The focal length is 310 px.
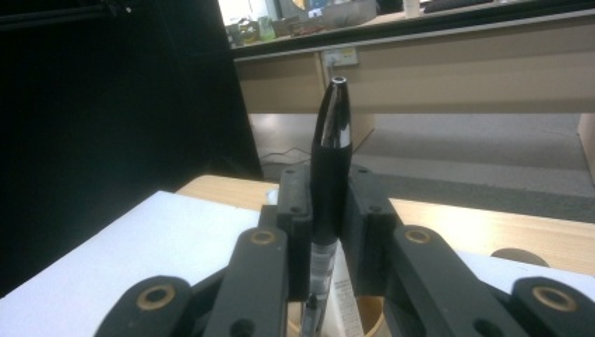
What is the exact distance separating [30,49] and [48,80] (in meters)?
0.078

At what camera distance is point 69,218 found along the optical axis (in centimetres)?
84.8

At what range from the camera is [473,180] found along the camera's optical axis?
58.89 inches

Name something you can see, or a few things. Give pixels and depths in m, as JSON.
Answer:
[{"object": "black pen", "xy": [330, 169], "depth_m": 0.085}]

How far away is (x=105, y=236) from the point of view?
1.518 feet

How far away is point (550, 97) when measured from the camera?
1229 mm

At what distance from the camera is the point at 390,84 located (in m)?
1.478

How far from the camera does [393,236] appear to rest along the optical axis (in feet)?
0.230

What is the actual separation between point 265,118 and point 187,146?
1.777 m

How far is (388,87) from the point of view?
149.3 cm

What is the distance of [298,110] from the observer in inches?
69.80

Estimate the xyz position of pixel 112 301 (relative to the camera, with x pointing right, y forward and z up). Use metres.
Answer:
(-0.208, 0.343, -0.150)

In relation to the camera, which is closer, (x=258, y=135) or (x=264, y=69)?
(x=264, y=69)

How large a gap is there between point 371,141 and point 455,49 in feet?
2.884

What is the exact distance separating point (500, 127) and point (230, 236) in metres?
2.062

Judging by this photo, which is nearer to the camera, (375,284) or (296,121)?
(375,284)

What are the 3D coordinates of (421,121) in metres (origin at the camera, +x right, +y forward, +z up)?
(0.900, 2.198, 0.339)

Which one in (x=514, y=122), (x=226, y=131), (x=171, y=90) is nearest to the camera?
(x=171, y=90)
